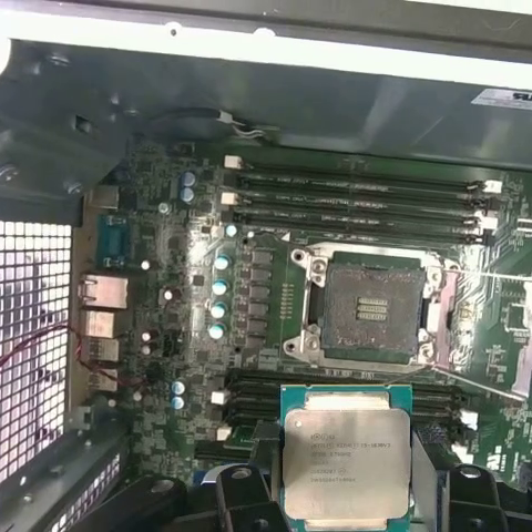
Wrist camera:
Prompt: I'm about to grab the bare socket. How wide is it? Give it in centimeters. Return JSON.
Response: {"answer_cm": 8.6}

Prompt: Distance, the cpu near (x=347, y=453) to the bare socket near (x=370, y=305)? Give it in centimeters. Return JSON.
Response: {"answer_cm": 13.2}

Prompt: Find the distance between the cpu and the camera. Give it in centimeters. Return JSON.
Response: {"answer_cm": 14.5}

